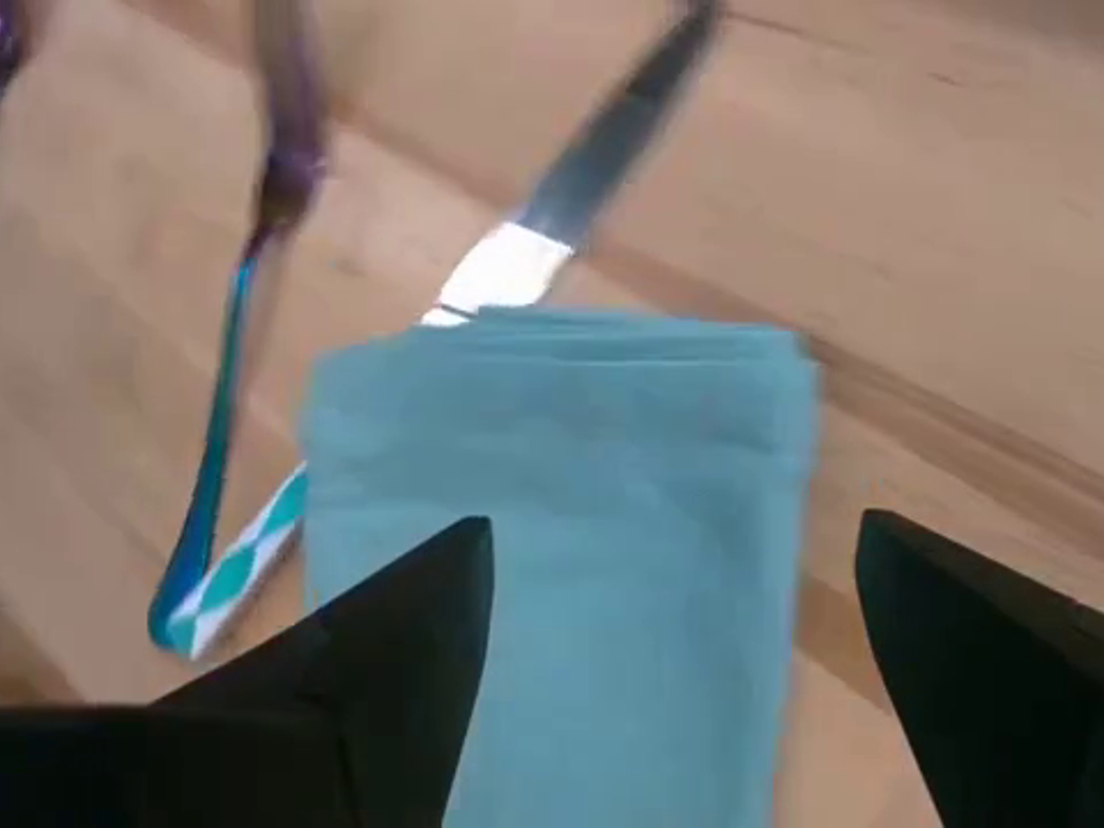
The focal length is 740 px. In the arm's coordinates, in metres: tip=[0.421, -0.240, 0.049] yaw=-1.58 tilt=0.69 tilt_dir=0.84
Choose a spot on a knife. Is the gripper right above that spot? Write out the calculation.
Knife: at (504, 274)
Where the gripper would land: (768, 525)
Error right in the picture: about -0.065 m
Error up in the picture: about 0.058 m
Picture right, in the arm's axes = (cos(yaw), sin(yaw)) = (cos(-1.58), sin(-1.58)) = (-0.009, -1.000)
Picture up, in the arm's axes = (-sin(yaw), cos(yaw)) = (1.000, -0.009)
Move = error right * picture right + error up * picture up = -0.065 * (-0.009, -1.000) + 0.058 * (1.000, -0.009) = (0.059, 0.064) m
Goal = tip + move = (0.421, -0.240) + (0.059, 0.064) = (0.480, -0.176) m
Distance to move = sqrt(0.059^2 + 0.064^2) = 0.087 m
Lined up (within 0.02 m)? 0.087 >= 0.02, so no
